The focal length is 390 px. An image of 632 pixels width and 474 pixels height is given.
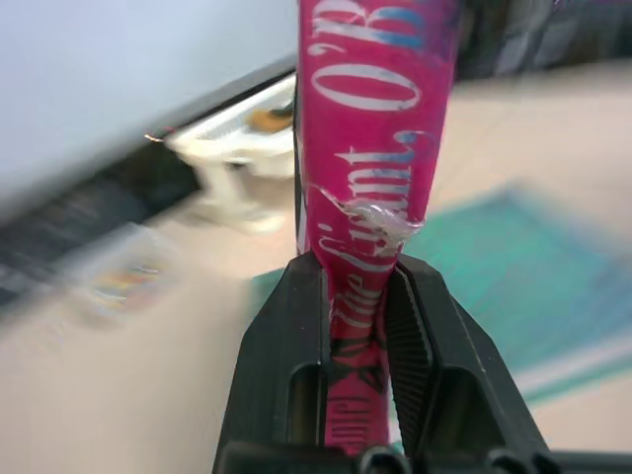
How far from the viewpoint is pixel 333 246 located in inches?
3.07

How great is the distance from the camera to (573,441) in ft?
0.59

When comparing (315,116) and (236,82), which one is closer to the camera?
(315,116)

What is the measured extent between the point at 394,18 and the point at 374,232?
0.04m

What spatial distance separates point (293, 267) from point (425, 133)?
0.119 ft

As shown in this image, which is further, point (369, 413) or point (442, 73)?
point (369, 413)

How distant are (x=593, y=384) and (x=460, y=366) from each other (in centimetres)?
18.8

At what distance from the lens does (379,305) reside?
0.09 m

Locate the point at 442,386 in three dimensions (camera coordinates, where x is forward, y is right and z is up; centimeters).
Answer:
(6.3, 2.1, -2.4)

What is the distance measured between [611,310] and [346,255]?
8.67 inches

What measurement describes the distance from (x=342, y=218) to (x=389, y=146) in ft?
0.05

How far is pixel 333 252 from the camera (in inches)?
3.10

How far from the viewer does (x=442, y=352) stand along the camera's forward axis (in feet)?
0.20

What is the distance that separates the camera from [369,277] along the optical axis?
8.0cm

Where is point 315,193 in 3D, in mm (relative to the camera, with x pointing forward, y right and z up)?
(75, 0, 9)

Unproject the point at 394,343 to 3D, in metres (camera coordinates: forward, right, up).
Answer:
(0.081, 0.016, -0.022)

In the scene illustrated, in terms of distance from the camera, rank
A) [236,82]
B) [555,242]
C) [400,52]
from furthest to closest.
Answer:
[236,82]
[555,242]
[400,52]

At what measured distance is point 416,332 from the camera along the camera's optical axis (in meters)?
0.07

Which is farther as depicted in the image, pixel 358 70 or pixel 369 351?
pixel 369 351

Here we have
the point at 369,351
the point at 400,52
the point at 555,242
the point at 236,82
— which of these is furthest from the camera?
the point at 236,82

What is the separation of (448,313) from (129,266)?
48.3cm

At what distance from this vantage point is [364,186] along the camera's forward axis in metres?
0.07

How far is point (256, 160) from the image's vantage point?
442 mm
